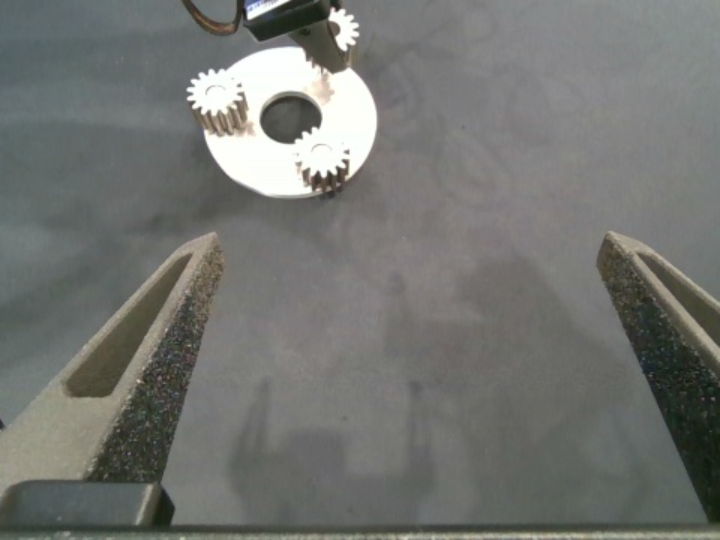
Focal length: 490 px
- depth at the spot at (704, 431): 8.3 cm
- line length the disc seen at (254, 158) to the spot at (458, 440): 25.7 cm
- the disc seen at (254, 158) z distance from camera: 37.9 cm
- depth to the spot at (38, 311): 34.3 cm
- the spot at (458, 440) z-depth: 33.3 cm
- camera depth of the spot at (59, 149): 38.0 cm
